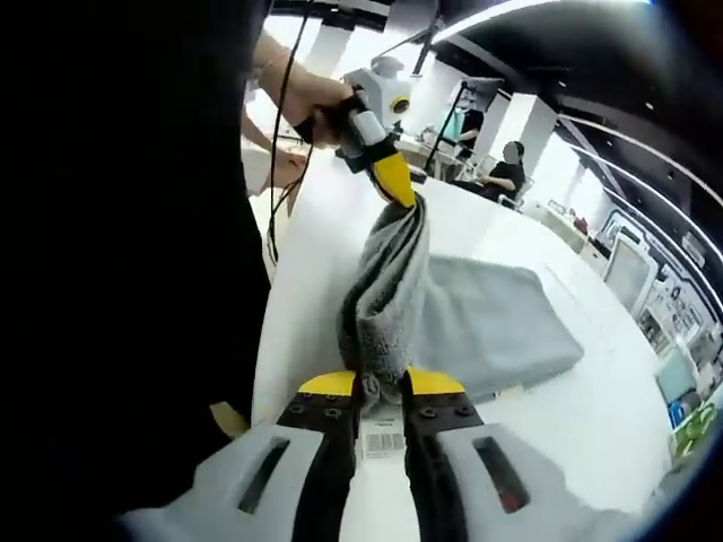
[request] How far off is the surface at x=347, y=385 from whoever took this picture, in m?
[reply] About 0.088 meters.
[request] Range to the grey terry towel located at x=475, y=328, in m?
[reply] I'd say 0.211 meters.
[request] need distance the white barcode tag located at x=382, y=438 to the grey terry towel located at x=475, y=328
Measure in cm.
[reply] It's about 14.0 centimeters.
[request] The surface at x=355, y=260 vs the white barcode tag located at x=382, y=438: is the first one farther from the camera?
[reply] Yes
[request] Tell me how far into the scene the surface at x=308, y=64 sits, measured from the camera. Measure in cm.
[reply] Approximately 297.9 centimeters.
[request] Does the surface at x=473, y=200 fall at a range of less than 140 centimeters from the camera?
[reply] Yes
